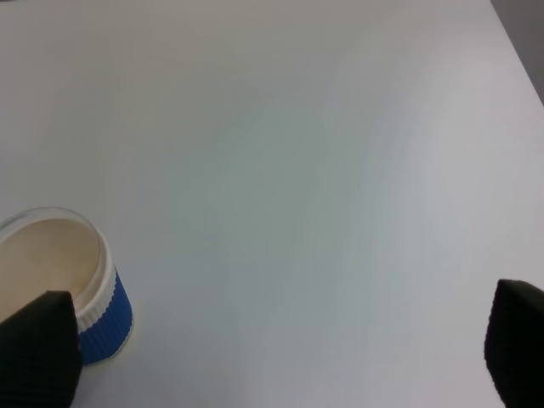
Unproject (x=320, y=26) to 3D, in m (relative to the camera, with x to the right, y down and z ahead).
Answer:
(0.055, -0.198, 0.566)

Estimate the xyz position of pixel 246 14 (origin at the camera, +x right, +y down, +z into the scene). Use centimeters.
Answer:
(-2.7, -21.7, 58.3)

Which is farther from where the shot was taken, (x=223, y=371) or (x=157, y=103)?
(x=157, y=103)

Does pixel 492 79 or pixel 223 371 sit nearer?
pixel 223 371

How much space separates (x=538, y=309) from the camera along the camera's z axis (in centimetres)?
10.4

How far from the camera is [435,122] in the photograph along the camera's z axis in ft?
1.546

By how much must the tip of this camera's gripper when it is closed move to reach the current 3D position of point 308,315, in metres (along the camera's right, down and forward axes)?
(0.023, 0.046, 0.240)

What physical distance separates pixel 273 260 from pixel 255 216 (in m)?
0.044

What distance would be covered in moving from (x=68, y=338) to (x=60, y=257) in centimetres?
19.8

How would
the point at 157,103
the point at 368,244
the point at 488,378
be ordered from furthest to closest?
the point at 157,103 → the point at 368,244 → the point at 488,378

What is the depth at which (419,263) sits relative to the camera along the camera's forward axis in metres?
0.382

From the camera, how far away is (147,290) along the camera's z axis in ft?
1.230

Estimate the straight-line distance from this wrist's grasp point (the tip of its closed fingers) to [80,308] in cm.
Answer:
19.1

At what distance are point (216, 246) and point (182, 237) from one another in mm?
29

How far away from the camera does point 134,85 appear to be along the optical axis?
514 millimetres

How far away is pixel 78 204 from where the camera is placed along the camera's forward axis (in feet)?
1.391

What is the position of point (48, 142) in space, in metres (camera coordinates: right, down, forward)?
(-0.201, -0.058, 0.468)

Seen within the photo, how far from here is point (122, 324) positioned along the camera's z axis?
0.336 metres

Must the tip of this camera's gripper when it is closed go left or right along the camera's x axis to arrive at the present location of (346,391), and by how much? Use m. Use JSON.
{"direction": "right", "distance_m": 0.044}

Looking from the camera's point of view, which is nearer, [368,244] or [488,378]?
[488,378]

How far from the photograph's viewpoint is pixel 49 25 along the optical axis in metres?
0.579

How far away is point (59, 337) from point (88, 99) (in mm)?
435

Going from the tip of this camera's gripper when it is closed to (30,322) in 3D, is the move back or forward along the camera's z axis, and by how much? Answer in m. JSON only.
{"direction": "back", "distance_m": 0.022}

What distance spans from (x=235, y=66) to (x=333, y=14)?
0.138 meters

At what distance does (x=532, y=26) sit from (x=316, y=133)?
47.2 centimetres

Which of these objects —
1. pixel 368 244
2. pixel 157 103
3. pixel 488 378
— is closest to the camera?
pixel 488 378

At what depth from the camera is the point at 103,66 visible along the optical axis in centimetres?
53.2
